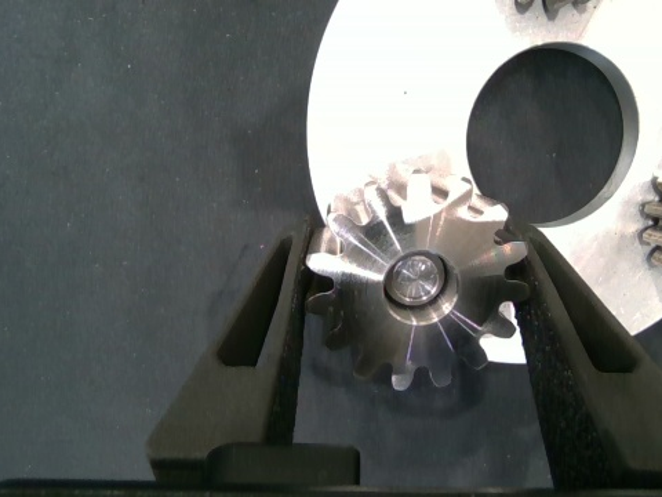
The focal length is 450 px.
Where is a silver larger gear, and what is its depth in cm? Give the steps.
Position in the image: (407, 253)
Edge pixels: (413, 173), (420, 366)
Size in the image = sqrt((420 - 413)**2 + (366 - 173)**2) = 193 px
Actual size ~ 4.4 cm
Distance from the camera = focal length * actual size / size in the image = 450 * 4.4 / 193 = 10.3 cm
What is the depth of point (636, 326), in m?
0.136
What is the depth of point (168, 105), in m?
0.114
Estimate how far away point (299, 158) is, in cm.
12.1
